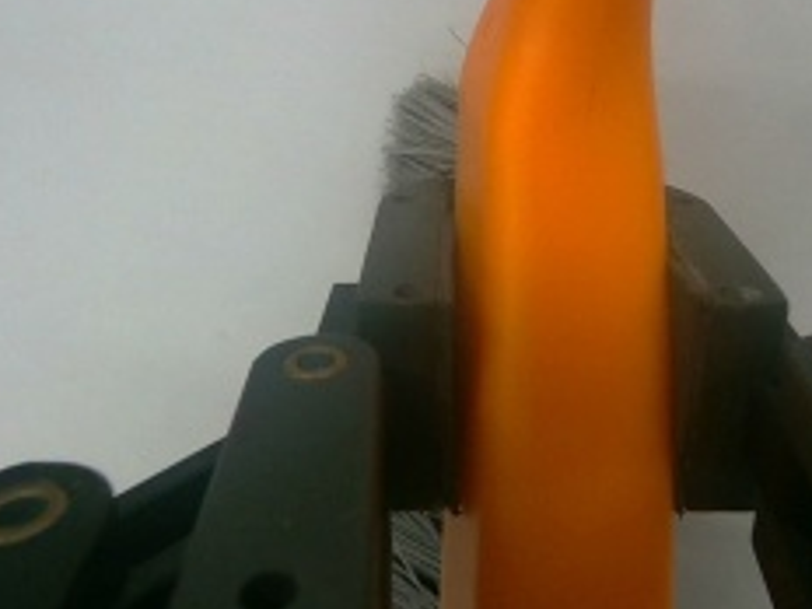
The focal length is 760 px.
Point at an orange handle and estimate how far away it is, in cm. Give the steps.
Pixel: (565, 148)
Edge pixels: (456, 247), (666, 255)
Apparent size = √((666 − 456)² + (255 − 247)²) = 210 px
Physical size ≈ 2.3 cm
Depth = focal length × physical size ÷ apparent size = 760 × 2.3 ÷ 210 = 8.3 cm
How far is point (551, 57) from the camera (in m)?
0.08
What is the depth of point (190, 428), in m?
0.15
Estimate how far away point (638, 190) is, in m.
0.08
